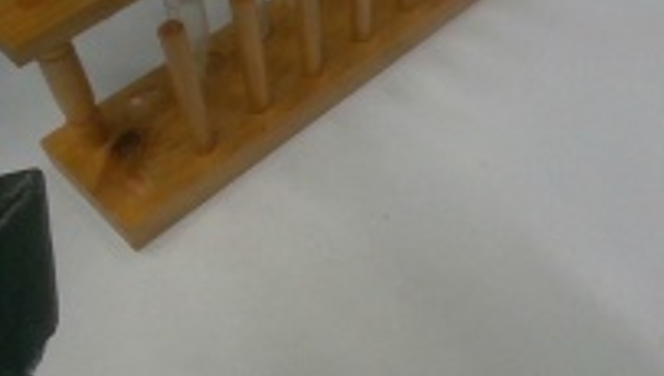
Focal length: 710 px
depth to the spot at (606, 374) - 9.0 in
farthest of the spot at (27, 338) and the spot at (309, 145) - the spot at (309, 145)
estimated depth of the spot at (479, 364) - 9.2 in
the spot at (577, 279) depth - 9.9 in
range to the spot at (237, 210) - 11.1 in
